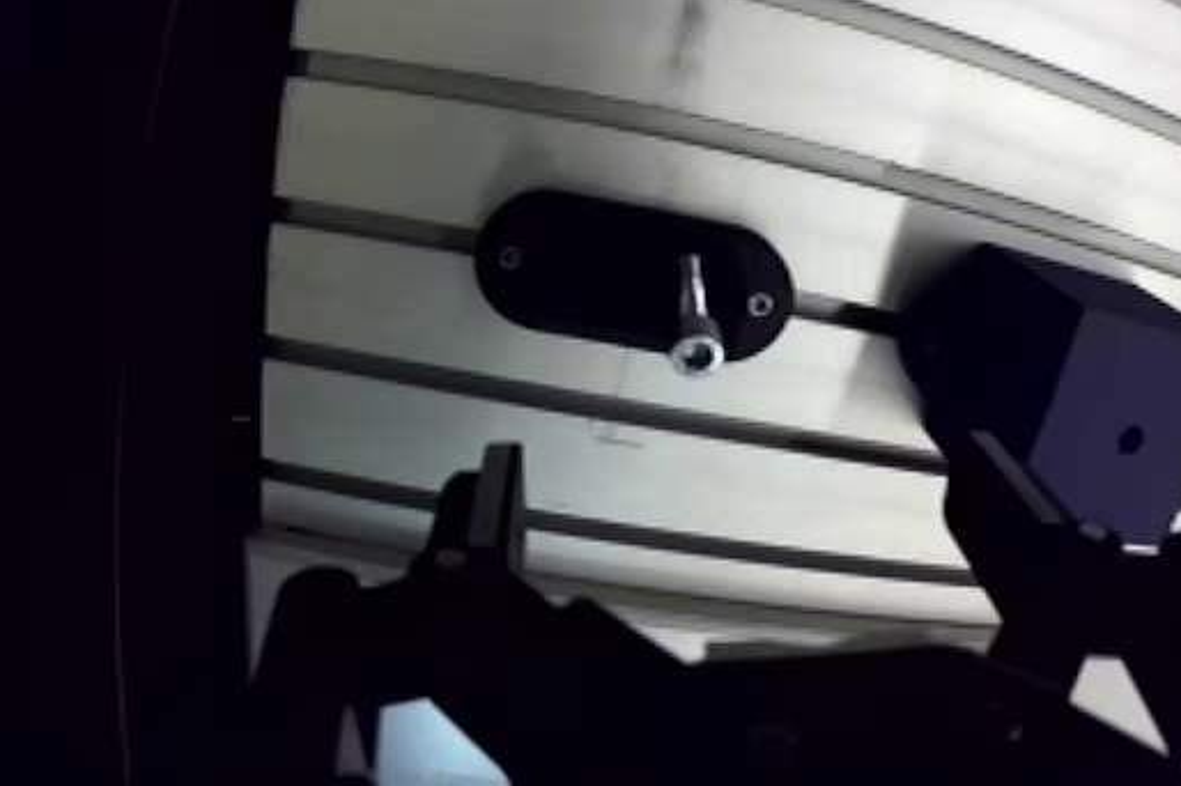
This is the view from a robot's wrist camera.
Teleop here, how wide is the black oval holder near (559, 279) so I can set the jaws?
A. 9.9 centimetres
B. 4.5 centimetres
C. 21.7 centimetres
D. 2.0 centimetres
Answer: B
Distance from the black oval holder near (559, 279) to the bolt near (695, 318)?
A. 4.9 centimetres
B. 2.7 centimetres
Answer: A
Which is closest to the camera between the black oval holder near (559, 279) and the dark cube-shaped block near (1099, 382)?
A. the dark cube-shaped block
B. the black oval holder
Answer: A
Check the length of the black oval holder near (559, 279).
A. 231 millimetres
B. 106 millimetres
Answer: B
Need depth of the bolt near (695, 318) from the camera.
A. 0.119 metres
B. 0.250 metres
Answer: B
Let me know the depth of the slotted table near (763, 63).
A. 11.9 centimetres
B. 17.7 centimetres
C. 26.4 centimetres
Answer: C
